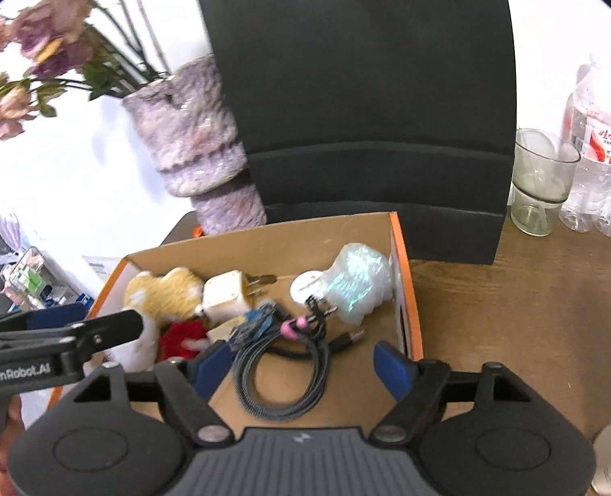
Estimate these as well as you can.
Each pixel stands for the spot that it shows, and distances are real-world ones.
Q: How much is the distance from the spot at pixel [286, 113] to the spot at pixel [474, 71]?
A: roughly 16.0 centimeters
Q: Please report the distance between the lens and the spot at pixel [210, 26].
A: roughly 20.0 centimeters
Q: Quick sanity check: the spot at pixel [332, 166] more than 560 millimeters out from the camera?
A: nope
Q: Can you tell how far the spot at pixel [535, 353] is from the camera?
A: roughly 18.6 centimeters
